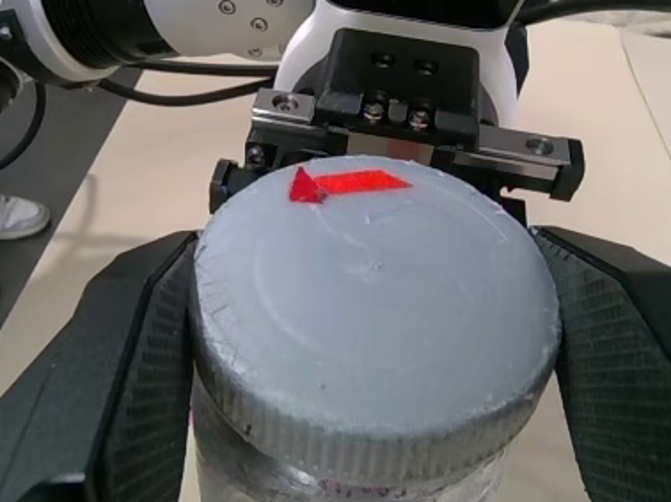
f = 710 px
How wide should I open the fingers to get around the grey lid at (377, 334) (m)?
Approx. 0.044 meters
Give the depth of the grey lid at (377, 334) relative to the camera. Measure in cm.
Approx. 8.2 centimeters
